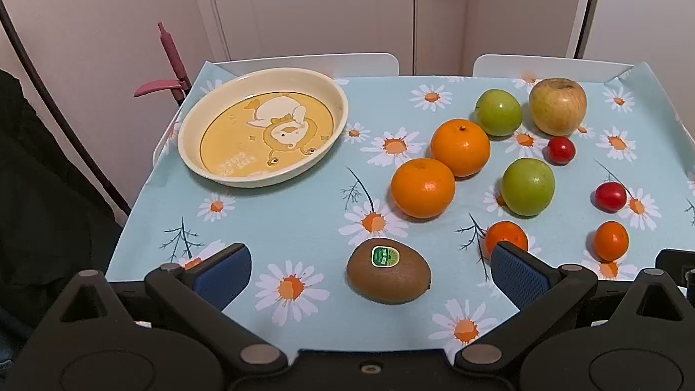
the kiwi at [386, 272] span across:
0.067m.
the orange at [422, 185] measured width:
0.058m.
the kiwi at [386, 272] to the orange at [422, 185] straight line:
0.088m.
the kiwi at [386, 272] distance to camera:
0.273m.
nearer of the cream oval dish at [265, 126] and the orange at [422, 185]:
The orange.
